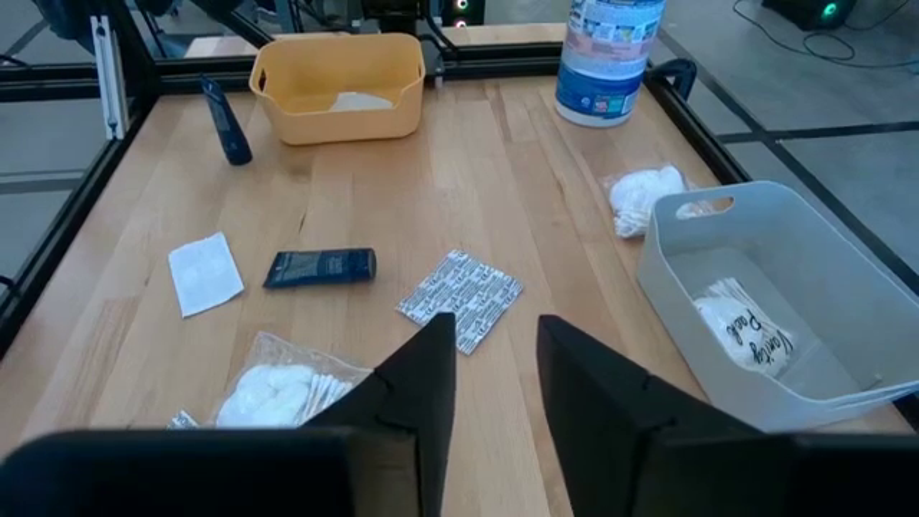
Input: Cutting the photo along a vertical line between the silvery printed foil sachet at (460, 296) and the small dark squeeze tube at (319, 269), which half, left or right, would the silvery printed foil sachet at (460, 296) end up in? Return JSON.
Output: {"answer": "right"}
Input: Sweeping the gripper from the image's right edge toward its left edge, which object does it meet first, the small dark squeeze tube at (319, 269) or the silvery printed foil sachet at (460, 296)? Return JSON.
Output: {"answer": "the silvery printed foil sachet"}
